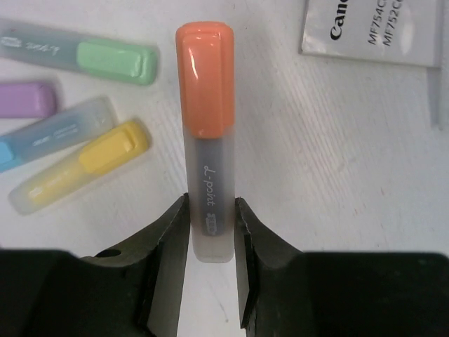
depth of the orange pen at (x=205, y=91)
(in inches)
=> ~4.1 inches
depth of pixel (x=85, y=224)
(in inches)
=> ~8.6 inches
depth of pixel (x=166, y=252)
(in inches)
=> ~3.2 inches
depth of pixel (x=181, y=242)
(in inches)
=> ~4.4 inches
depth of pixel (x=57, y=91)
(in inches)
=> ~7.5 inches
depth of pixel (x=106, y=156)
(in inches)
=> ~7.2 inches
